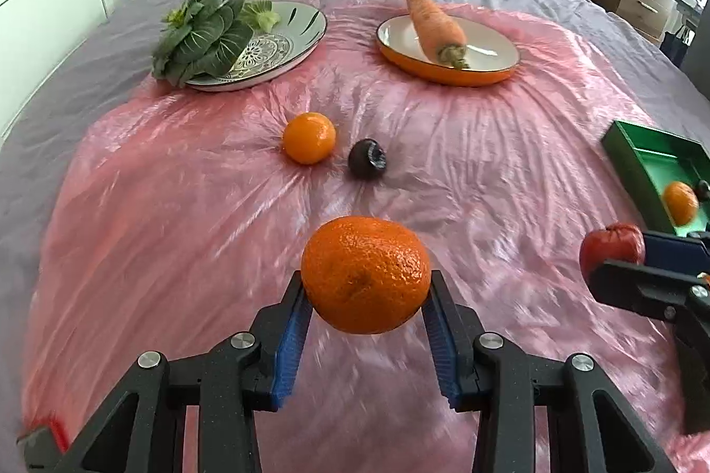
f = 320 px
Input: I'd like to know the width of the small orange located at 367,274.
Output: ~4.2 cm
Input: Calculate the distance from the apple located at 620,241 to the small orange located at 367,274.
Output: ~10.5 cm
